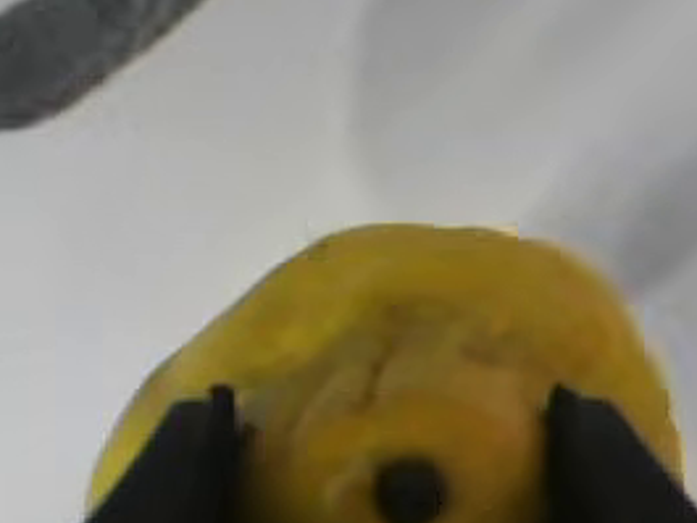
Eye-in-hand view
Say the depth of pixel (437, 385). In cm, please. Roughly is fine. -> 11 centimetres
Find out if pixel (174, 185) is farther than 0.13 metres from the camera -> Yes
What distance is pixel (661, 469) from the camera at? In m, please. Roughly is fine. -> 0.10 metres
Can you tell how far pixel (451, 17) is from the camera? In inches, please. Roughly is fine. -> 9 inches
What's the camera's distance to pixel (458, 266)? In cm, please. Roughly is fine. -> 12 centimetres
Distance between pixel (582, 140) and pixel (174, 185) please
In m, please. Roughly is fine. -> 0.07 metres
